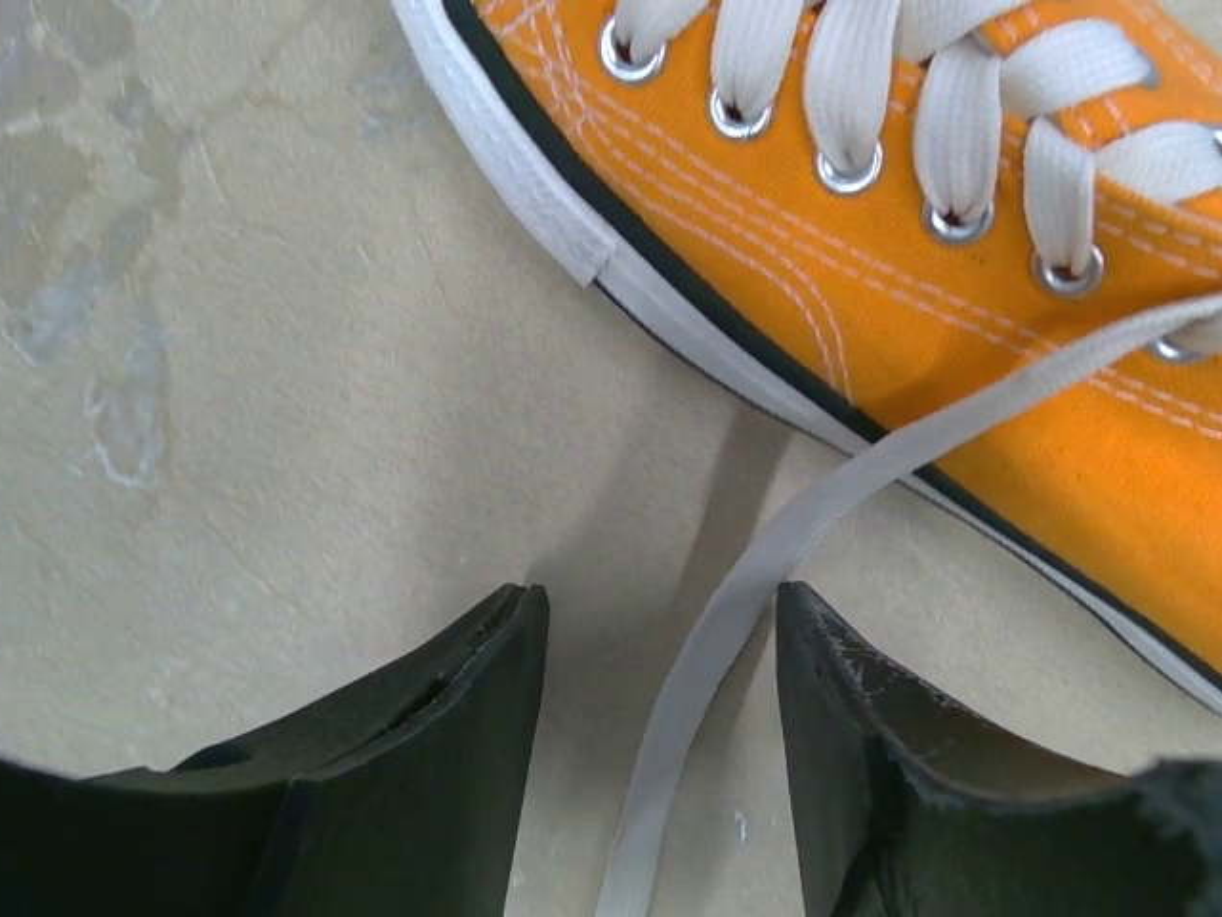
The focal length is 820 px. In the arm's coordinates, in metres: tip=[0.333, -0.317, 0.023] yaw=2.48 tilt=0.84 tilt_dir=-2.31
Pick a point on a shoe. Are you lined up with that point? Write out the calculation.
Shoe: at (978, 228)
Where the gripper would land, going straight down: (657, 599)
Offset right in the picture ≈ 0.044 m
Offset up in the picture ≈ 0.058 m
Picture right, in the arm's axes = (cos(yaw), sin(yaw)) = (cos(2.48), sin(2.48)) = (-0.789, 0.614)
Picture up, in the arm's axes = (-sin(yaw), cos(yaw)) = (-0.614, -0.789)
Move = offset right · picture right + offset up · picture up = 0.044 · (-0.789, 0.614) + 0.058 · (-0.614, -0.789) = (-0.070, -0.019) m
Goal = tip + move = (0.333, -0.317) + (-0.070, -0.019) = (0.263, -0.336) m
Length of the move = √((-0.070)² + (-0.019)²) = 0.073 m
Lined up (within 0.02 m)? 0.073 ≥ 0.02, so no
